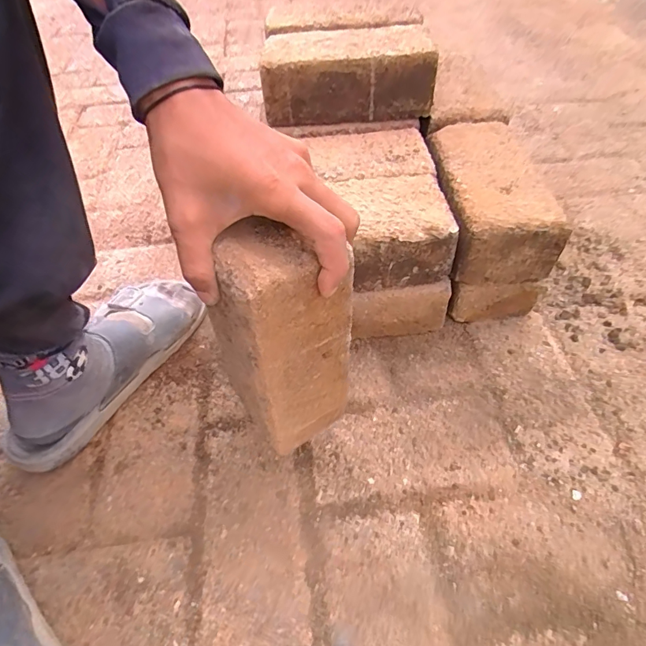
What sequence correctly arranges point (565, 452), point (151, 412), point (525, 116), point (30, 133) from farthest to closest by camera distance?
point (525, 116) > point (151, 412) > point (565, 452) > point (30, 133)

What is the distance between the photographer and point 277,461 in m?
0.441

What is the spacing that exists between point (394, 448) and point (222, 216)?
12.06 inches

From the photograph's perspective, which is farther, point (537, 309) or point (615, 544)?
point (537, 309)

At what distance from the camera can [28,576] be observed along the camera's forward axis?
0.387 metres

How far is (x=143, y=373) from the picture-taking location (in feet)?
1.642

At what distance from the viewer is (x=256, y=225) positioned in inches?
10.59

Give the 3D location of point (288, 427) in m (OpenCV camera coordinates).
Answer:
(-0.029, 0.087, 0.357)

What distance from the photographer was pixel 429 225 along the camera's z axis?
1.371 ft

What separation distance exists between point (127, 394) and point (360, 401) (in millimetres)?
268

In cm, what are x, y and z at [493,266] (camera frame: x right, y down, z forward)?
(17.8, -5.9, 44.8)

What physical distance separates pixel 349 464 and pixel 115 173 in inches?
27.87

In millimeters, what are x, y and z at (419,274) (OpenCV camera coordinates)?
(102, -52, 456)

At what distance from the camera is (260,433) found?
18.24 inches

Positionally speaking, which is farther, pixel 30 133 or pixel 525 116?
pixel 525 116

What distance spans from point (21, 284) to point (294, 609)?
1.115ft

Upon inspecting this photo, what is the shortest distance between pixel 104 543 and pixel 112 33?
413mm

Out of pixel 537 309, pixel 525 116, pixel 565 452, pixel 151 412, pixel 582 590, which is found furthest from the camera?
pixel 525 116

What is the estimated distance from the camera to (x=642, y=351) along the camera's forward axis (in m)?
0.504

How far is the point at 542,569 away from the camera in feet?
1.224

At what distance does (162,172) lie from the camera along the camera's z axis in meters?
0.241

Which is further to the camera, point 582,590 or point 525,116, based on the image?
point 525,116

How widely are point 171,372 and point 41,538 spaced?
200 millimetres
